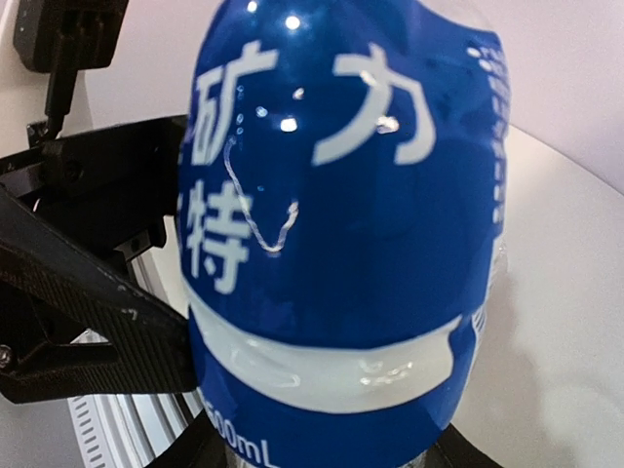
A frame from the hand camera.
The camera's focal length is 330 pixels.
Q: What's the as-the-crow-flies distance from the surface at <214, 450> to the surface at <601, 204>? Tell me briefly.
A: The estimated distance from the surface at <601, 204> to the surface at <214, 450> is 620mm.
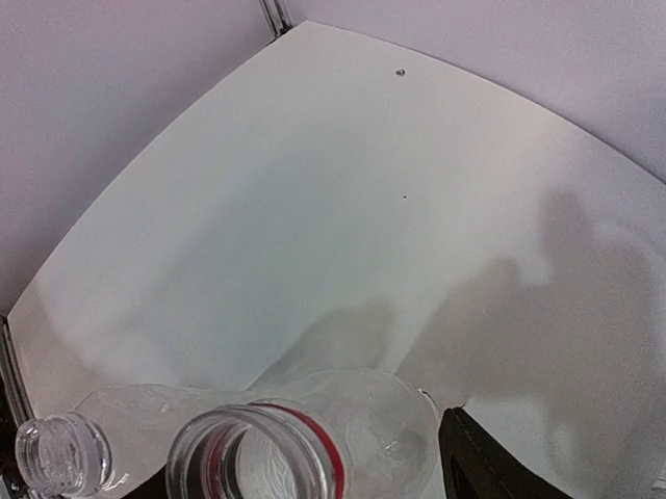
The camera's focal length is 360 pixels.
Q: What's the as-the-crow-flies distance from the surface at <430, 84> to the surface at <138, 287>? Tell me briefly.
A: The estimated distance from the surface at <138, 287> to the surface at <430, 84> is 410mm.
